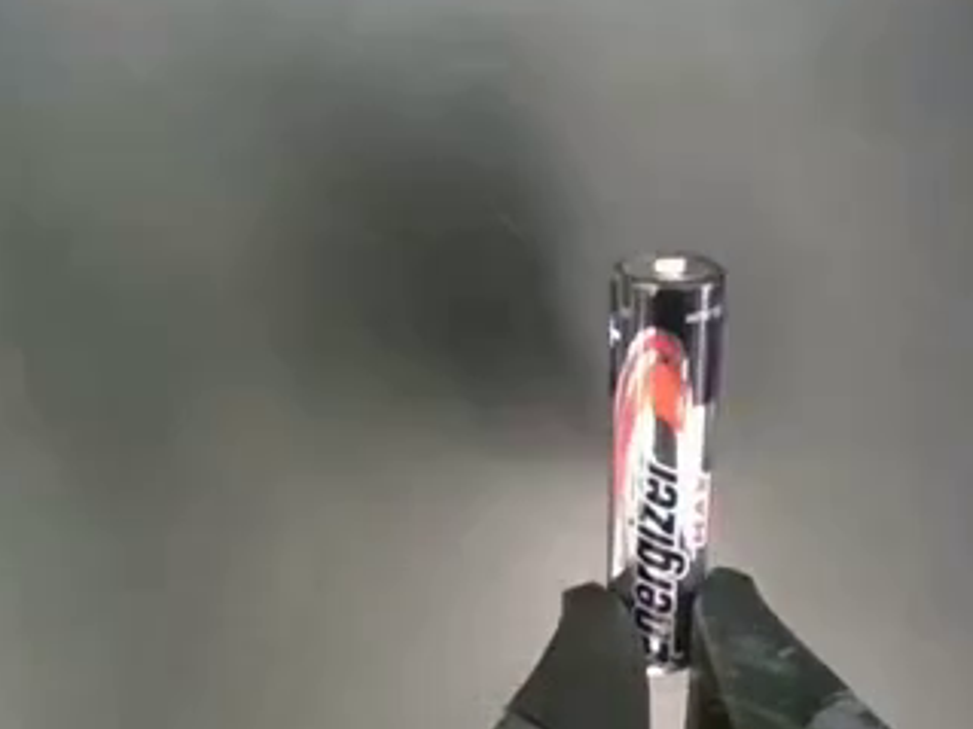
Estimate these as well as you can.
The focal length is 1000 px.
[request] The length of the battery at pixel x=669, y=285 is what, in mm? No need to be exact. Reply in plain English.
[reply] Taking its longest dimension, the battery at pixel x=669, y=285 measures about 36 mm.
[request] Please tell me the depth of the battery at pixel x=669, y=285 as seen from the camera. Give it in mm. No need to be exact. Reply in plain English.
[reply] Measured from the camera, the battery at pixel x=669, y=285 is 86 mm away.
